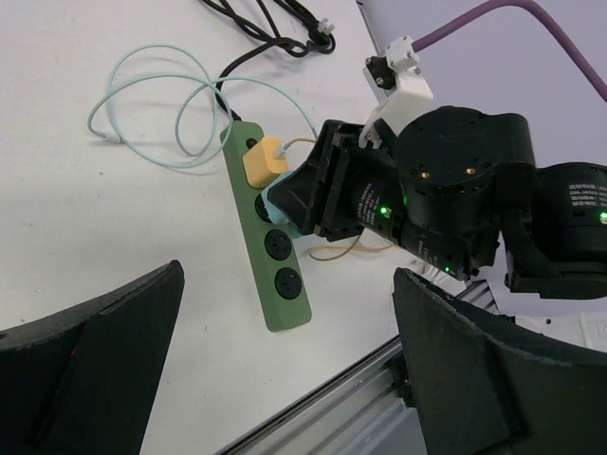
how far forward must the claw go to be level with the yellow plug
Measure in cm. 22.0
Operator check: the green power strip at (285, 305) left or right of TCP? left
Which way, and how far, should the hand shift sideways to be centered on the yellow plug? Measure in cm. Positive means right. -3.7
